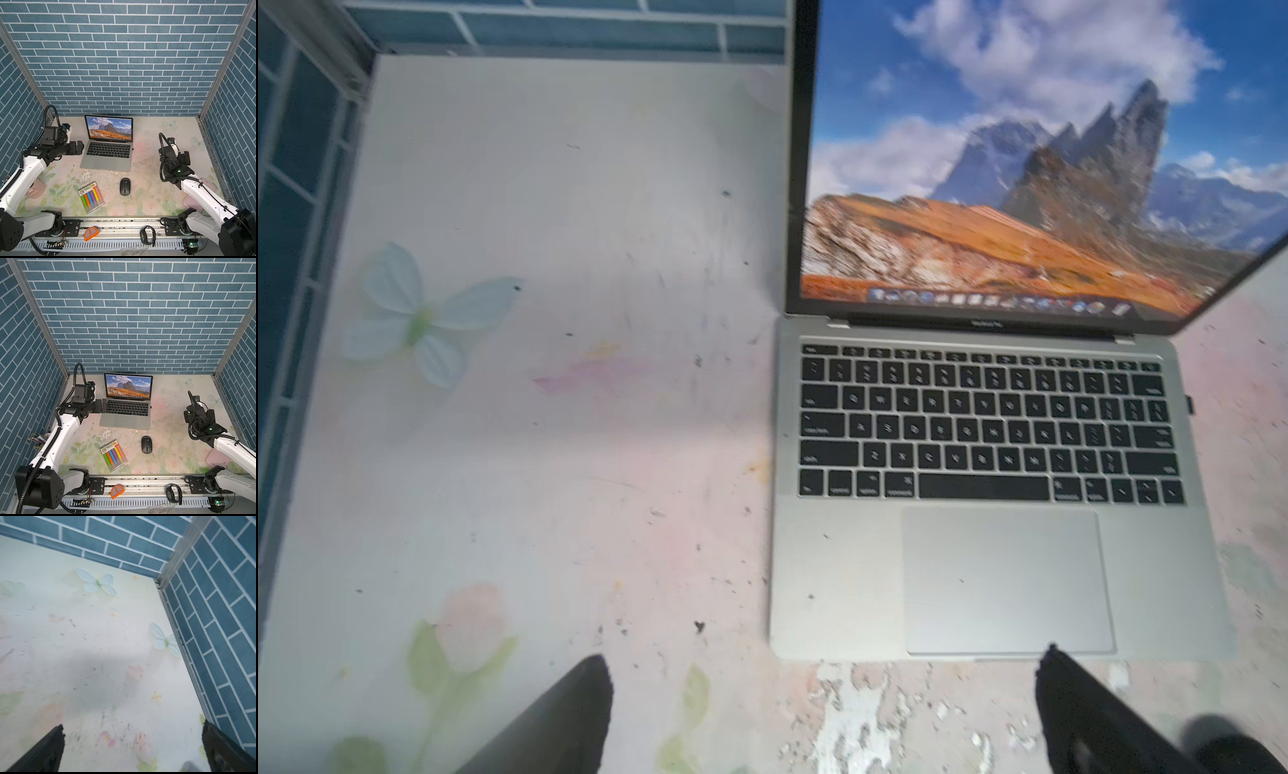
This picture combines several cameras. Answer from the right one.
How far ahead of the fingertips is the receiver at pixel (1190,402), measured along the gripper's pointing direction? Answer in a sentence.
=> The along-axis distance from the fingertips to the receiver at pixel (1190,402) works out to 9 inches.
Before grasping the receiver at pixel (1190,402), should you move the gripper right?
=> yes
